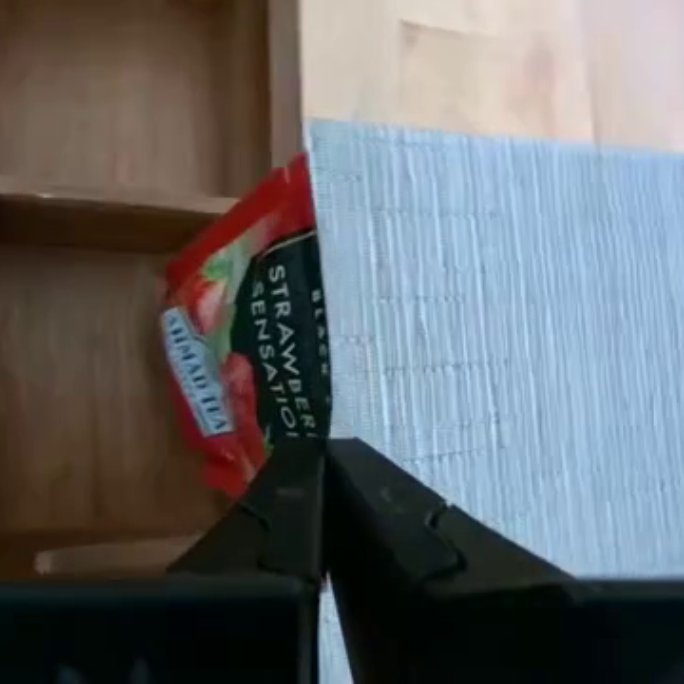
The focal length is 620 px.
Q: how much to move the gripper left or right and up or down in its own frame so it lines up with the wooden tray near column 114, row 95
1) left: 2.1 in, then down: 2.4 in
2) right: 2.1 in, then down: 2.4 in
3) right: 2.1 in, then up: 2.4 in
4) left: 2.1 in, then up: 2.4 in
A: 4) left: 2.1 in, then up: 2.4 in
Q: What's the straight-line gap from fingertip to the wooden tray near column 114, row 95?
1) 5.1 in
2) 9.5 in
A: 1) 5.1 in
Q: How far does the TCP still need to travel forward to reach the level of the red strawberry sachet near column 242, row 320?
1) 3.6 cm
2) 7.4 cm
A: 1) 3.6 cm
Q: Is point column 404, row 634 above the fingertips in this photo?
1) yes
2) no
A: 2) no
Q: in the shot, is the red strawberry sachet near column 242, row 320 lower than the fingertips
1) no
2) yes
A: 1) no
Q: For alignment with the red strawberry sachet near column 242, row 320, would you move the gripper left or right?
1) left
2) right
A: 1) left
